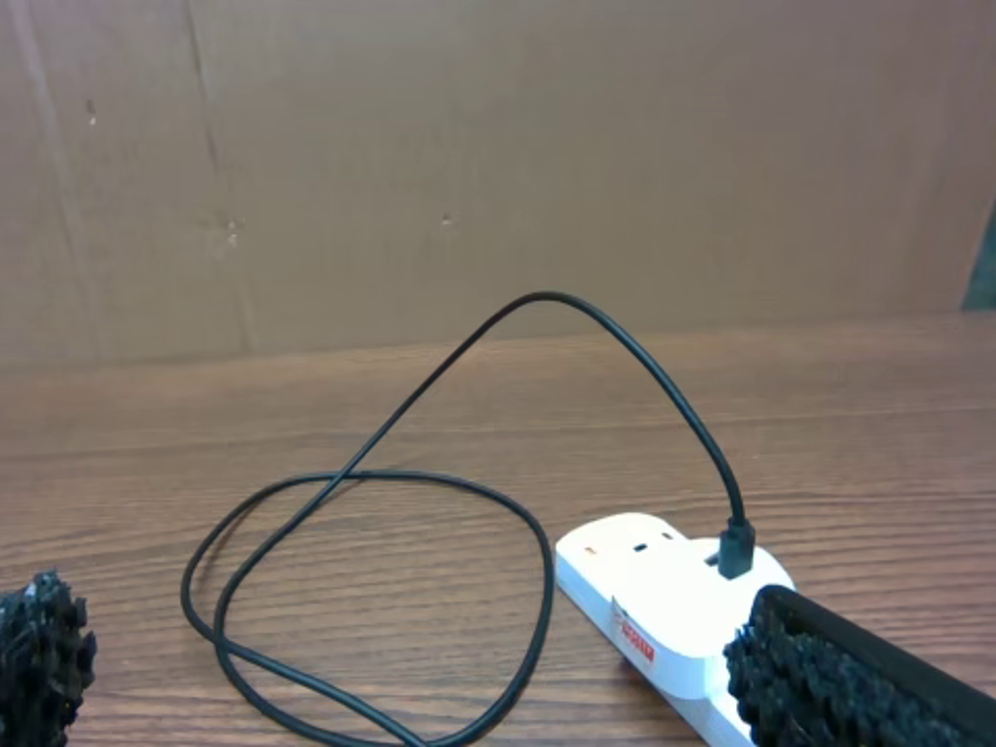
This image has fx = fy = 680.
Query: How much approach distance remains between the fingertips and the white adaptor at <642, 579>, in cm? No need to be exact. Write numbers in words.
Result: fourteen centimetres
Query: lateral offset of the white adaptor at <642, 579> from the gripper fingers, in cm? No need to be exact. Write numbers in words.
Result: nine centimetres to the right
